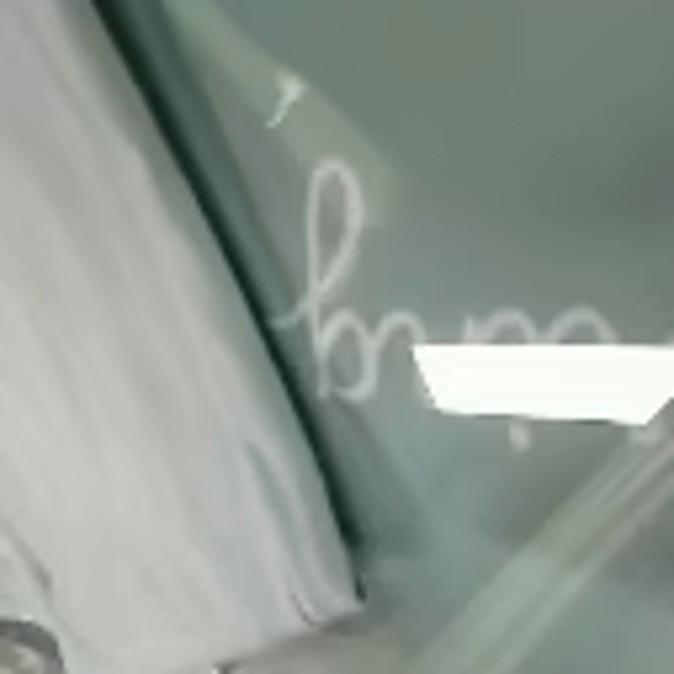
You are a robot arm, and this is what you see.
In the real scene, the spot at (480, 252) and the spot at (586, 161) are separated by 20 mm, point to point.
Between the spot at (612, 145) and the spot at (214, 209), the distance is 71 mm.
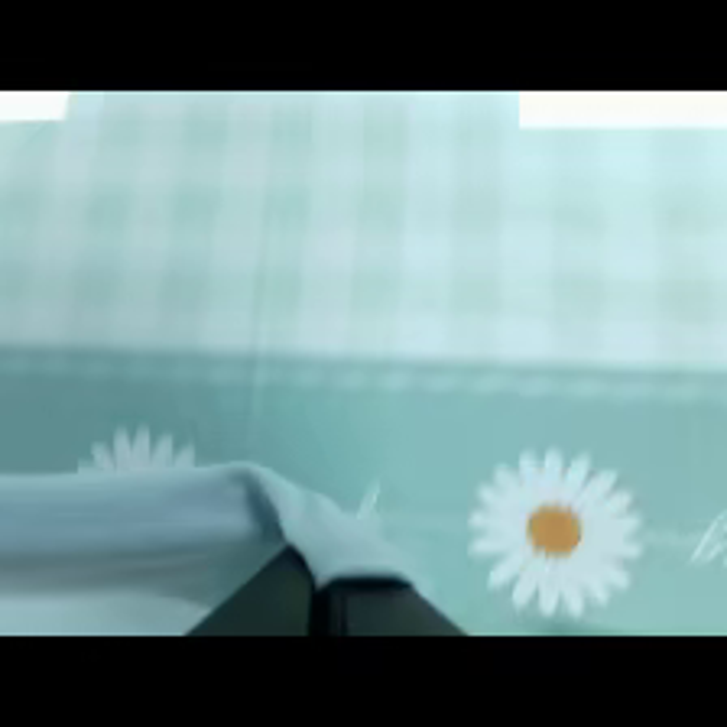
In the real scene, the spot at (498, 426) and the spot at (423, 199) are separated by 208 mm, point to point.
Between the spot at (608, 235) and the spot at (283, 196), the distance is 271 mm.
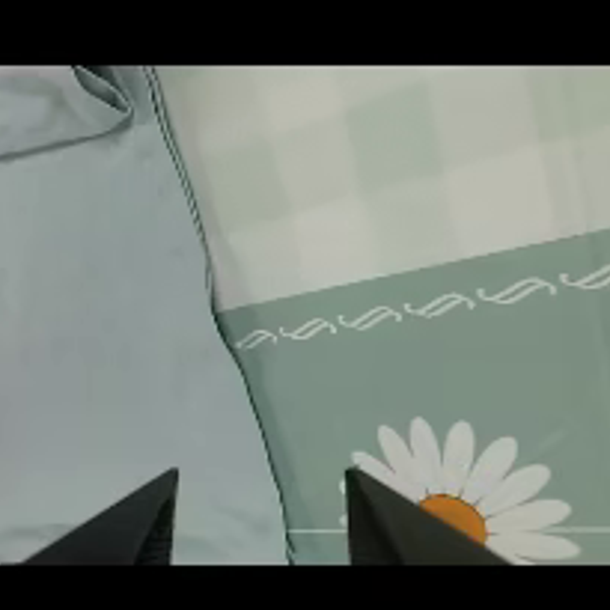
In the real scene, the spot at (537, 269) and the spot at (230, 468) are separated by 205 mm, point to point.
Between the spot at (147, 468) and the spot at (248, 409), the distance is 92 mm.
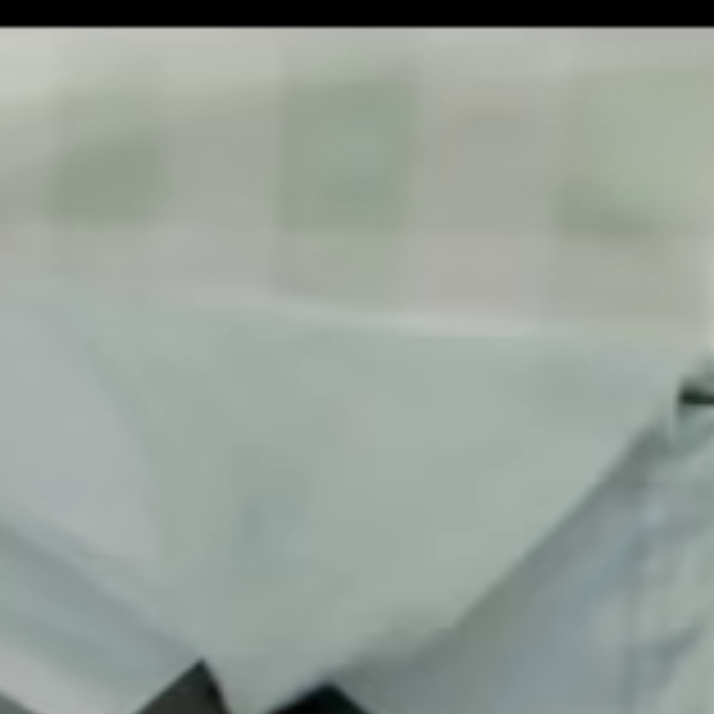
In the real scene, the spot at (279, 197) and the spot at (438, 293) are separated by 55 mm, point to point.
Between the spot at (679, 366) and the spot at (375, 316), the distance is 81 mm.
